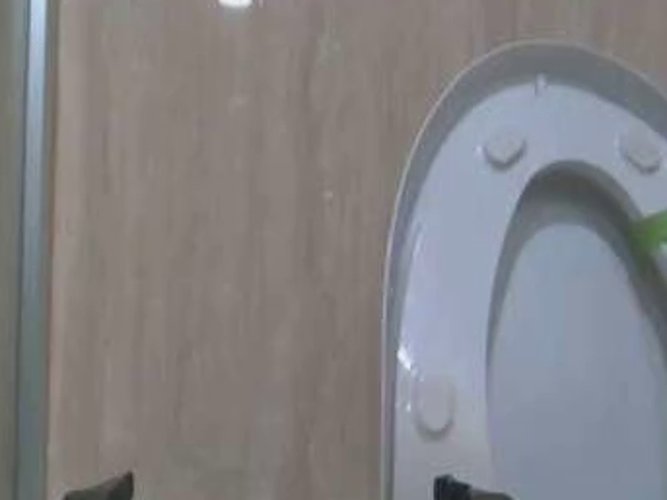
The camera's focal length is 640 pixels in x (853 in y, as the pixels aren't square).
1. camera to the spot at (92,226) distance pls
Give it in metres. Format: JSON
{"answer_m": 0.857}
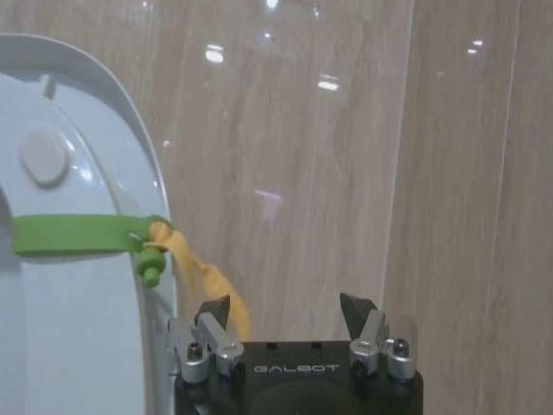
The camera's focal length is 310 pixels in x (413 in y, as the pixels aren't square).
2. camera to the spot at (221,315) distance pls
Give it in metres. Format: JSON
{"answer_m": 0.179}
